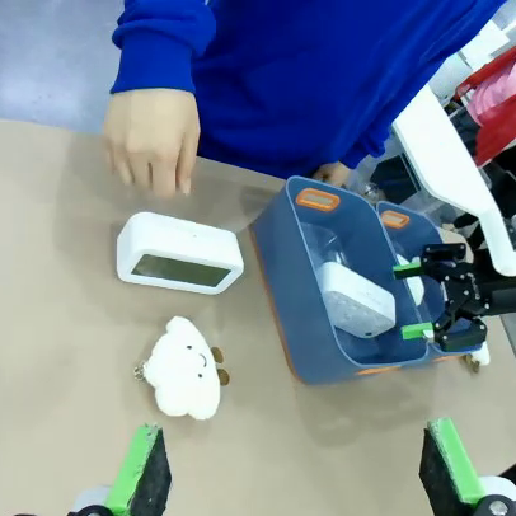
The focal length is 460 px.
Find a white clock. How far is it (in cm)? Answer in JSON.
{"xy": [163, 251], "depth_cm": 45.2}
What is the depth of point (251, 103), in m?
0.670
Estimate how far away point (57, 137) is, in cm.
49.7
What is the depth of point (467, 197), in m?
1.397
